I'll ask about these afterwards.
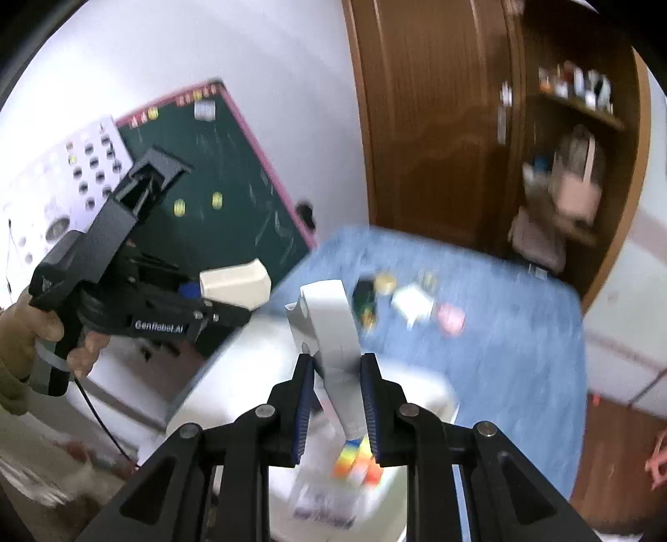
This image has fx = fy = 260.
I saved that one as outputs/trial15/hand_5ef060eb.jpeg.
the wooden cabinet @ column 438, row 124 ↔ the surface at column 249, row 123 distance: 91 cm
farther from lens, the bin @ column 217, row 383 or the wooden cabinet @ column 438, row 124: The wooden cabinet
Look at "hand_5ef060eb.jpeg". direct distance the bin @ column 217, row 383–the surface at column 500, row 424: 41 cm
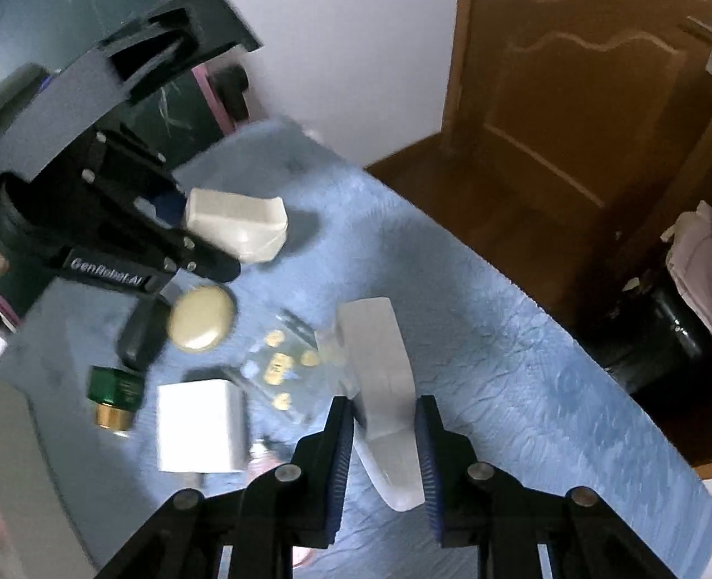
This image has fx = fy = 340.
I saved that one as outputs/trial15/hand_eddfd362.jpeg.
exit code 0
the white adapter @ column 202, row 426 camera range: 17 cm
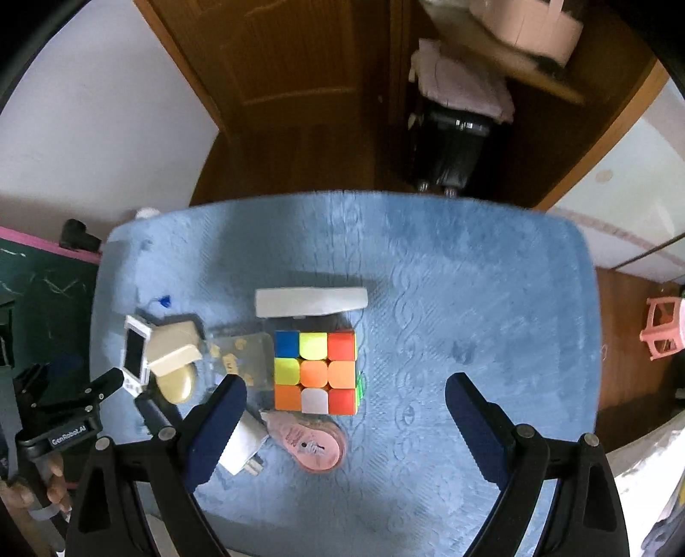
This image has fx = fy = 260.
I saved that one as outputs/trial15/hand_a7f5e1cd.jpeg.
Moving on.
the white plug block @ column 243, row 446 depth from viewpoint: 18 cm
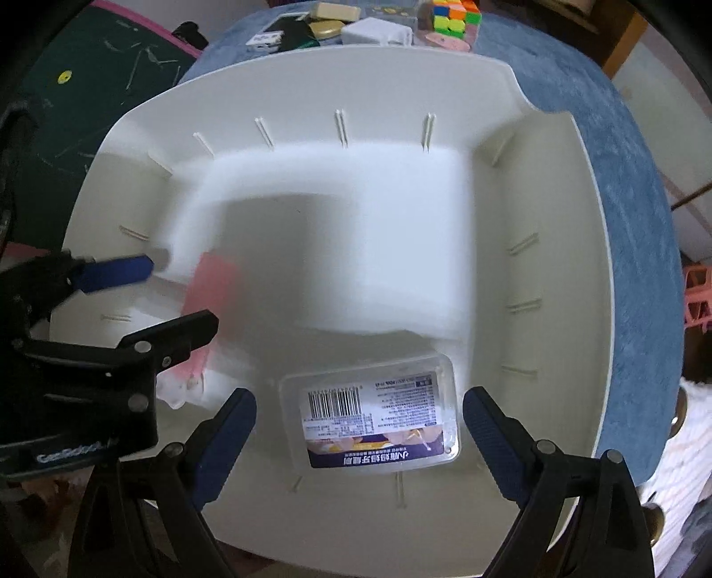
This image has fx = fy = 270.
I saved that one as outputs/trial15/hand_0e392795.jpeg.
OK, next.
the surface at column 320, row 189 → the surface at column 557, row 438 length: 20 cm
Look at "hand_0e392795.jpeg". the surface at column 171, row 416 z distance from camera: 16 cm
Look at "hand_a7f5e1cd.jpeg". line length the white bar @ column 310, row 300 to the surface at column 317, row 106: 114 cm
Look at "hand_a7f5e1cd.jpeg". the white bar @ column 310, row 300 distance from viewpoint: 18 cm
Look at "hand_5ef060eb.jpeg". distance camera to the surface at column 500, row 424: 28 cm
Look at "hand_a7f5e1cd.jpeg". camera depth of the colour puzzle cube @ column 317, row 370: 16 cm
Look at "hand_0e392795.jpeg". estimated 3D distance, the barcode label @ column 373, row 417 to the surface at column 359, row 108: 17 cm
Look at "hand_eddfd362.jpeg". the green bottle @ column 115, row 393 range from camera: 18 cm
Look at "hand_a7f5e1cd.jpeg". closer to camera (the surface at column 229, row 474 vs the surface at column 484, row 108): The surface at column 229, row 474
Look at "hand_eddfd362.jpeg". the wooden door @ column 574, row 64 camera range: 66 cm
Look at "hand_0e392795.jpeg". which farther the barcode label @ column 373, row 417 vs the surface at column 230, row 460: The barcode label @ column 373, row 417
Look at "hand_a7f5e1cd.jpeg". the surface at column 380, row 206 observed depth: 23 cm
